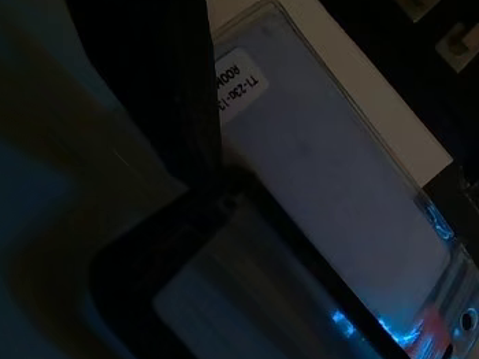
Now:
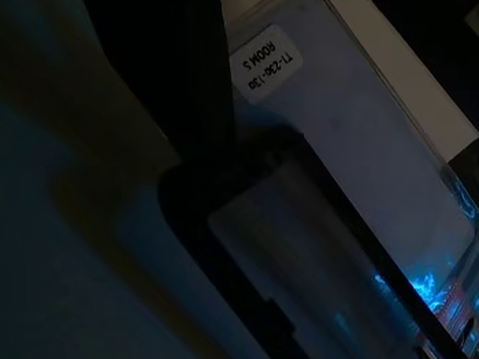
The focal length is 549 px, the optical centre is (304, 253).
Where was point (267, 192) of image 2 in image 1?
[226, 242]
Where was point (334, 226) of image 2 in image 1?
[296, 274]
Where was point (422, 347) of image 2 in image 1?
out of view
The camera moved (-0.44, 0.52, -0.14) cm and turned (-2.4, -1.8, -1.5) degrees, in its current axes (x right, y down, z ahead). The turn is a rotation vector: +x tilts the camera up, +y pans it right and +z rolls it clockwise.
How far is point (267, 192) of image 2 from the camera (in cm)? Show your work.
Same point in image 1: (226, 242)
Lens distortion: small
With the camera's turn undone = (226, 242) rotated by (2.4, 1.8, 1.5) degrees = (244, 217)
Shift in y = 217 - 192 = 25 px
Pixels from centre = 217 - 253 = -36 px
Depth = (focal length * move down - pixels from centre * move ahead) / shift = (549 * 0.52 - (-36) * (-0.14)) / 25 = (285.48 - 5.04) / 25 = 280.44 / 25 = 11.2 cm
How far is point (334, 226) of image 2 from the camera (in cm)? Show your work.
Same point in image 1: (296, 274)
Lens distortion: small
With the camera's turn undone = (296, 274) rotated by (2.4, 1.8, 1.5) degrees = (313, 251)
Shift in y = 251 - 226 = 25 px
Pixels from centre = 251 - 253 = -2 px
Depth = (focal length * move down - pixels from centre * move ahead) / shift = (549 * 0.52 - (-2) * (-0.14)) / 25 = (285.48 - 0.28) / 25 = 285.2 / 25 = 11.4 cm
